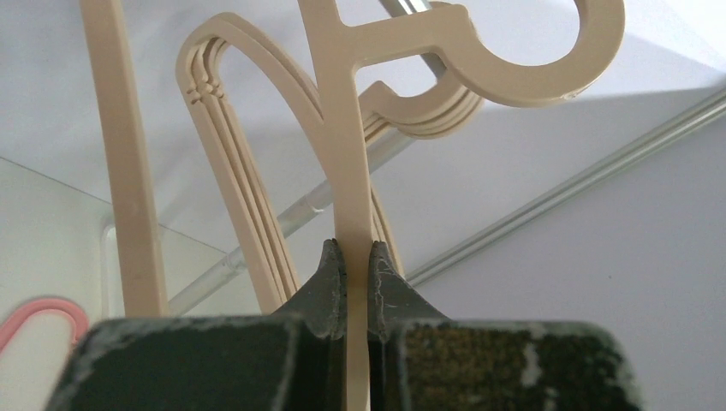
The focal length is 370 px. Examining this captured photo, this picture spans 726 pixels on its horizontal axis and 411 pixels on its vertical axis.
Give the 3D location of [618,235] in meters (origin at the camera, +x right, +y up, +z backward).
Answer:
(0.470, -0.054, -0.675)

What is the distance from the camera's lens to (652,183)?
2.231ft

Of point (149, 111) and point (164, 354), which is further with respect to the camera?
point (149, 111)

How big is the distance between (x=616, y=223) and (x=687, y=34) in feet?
1.06

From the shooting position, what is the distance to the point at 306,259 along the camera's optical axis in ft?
2.62

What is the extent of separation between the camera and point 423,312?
80mm

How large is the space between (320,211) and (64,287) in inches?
15.60

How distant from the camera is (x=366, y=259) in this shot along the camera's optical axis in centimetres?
12.2

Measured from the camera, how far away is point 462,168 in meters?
0.68

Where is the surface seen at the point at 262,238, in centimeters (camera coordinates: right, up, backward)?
(-8.3, -2.6, -29.8)

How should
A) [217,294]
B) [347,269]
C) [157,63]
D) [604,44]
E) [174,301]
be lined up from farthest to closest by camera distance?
[217,294], [157,63], [174,301], [604,44], [347,269]

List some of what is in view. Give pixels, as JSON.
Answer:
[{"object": "beige hanger", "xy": [351, 171]}]

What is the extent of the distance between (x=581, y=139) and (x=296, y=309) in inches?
29.25

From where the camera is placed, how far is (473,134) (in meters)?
0.62

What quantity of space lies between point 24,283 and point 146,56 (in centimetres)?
31.9

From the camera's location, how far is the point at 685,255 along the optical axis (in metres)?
0.60

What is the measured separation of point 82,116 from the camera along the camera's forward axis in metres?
0.49
